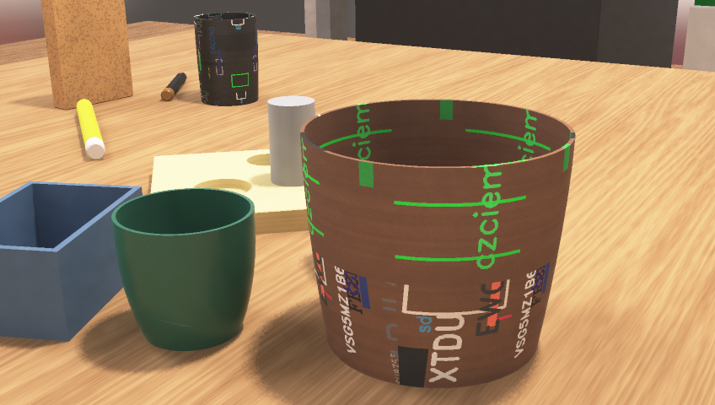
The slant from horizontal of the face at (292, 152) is 90 degrees.
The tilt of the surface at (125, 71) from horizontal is 90 degrees.
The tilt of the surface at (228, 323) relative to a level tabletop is 74 degrees.
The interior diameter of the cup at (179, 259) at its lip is 45 millimeters.
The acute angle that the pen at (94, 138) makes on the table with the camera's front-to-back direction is 19 degrees.
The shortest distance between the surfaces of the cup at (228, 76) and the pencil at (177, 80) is 21 millimeters.
